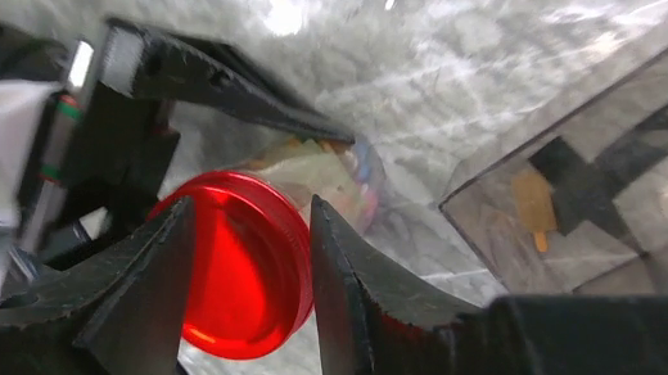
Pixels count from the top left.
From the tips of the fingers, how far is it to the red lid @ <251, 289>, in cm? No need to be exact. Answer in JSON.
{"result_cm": 3}
